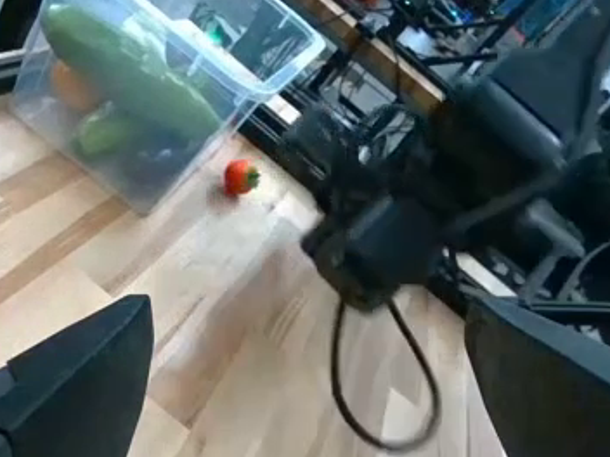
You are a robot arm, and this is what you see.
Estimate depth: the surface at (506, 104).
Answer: Looks like 31.7 cm.
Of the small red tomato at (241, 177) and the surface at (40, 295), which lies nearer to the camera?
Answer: That's the surface at (40, 295).
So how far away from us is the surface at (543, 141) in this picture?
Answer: Depth: 31.4 cm.
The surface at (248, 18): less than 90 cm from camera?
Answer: yes
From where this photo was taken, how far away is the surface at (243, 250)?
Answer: 50.3 cm or so.
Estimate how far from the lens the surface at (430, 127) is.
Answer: It's 34.4 cm away.
